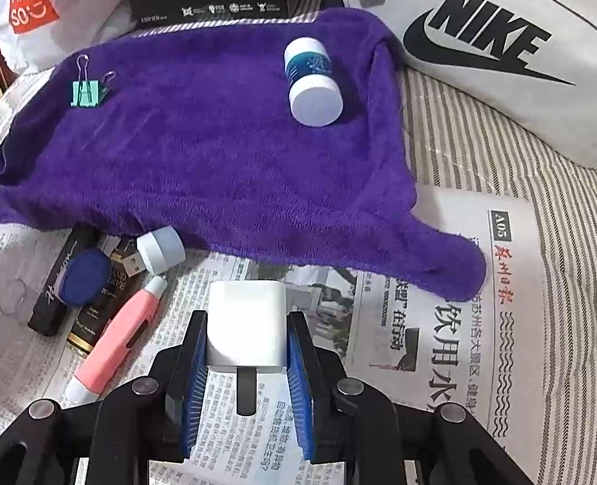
Question: Which is closer to where the photo was taken from, the white plug adapter at (245, 326) or the pink pen at (119, 340)? Answer in JSON.
Answer: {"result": "white plug adapter"}

Question: Could you tell me how far apart the bottle at (311, 85) and the spot at (39, 318) really are? [centimetres] Answer in JSON.
Answer: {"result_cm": 22.8}

Question: farther from camera: the clip at (87, 90) than the blue-lidded jar at (86, 276)? Answer in JSON.
Answer: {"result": true}

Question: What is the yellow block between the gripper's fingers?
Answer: The block there is white, not yellow.

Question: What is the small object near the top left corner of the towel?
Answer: A binder clip

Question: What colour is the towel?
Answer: The towel is purple.

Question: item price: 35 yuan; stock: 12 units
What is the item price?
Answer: The item price is 35 yuan.

